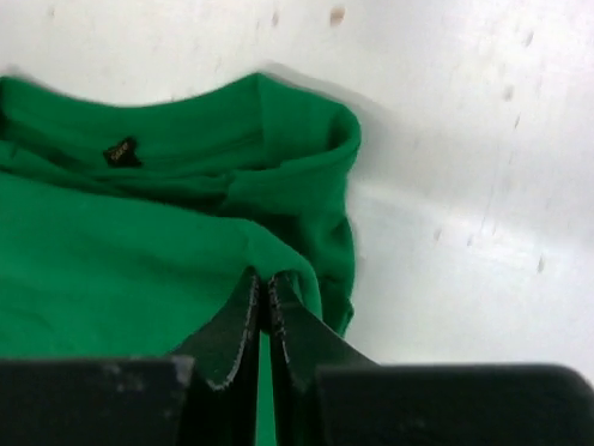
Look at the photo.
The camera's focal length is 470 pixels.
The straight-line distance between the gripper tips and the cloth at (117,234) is 67 mm.
